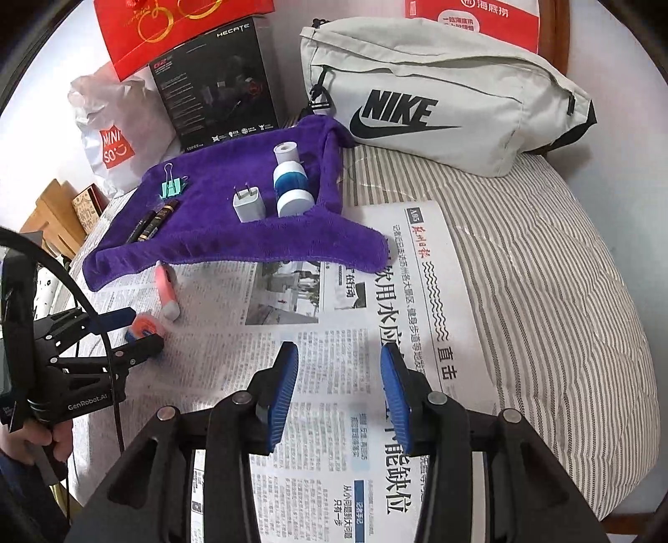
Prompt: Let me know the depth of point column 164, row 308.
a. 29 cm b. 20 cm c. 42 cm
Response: b. 20 cm

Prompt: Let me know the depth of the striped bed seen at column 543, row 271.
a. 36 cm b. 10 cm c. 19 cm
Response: c. 19 cm

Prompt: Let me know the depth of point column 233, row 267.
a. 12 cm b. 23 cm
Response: b. 23 cm

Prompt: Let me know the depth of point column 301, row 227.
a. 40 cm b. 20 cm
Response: b. 20 cm

